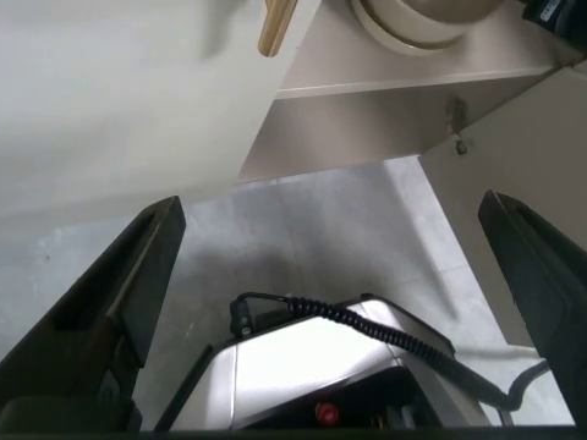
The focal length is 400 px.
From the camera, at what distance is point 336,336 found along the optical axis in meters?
0.53

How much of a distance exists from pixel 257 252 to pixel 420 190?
0.41 metres

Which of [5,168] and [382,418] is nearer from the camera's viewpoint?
[5,168]

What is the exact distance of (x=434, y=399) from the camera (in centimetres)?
54.5

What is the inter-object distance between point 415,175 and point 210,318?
55.0cm

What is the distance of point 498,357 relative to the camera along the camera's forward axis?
3.014 feet

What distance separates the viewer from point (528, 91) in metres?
0.56

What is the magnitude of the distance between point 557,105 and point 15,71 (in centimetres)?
59.7

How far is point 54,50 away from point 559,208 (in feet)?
2.05

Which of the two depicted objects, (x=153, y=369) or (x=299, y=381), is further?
(x=153, y=369)

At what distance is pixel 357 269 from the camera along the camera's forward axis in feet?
2.74

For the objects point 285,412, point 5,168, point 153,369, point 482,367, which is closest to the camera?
point 5,168

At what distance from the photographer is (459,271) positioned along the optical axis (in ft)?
3.00

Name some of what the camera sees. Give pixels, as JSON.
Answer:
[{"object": "bowl", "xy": [428, 15]}]

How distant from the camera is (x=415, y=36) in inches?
15.15

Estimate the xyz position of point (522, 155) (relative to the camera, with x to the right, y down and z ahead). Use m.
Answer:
(0.351, -0.098, 0.596)

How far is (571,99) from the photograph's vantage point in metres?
0.50

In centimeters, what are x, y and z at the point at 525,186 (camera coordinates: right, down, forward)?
(36.1, -5.2, 60.6)
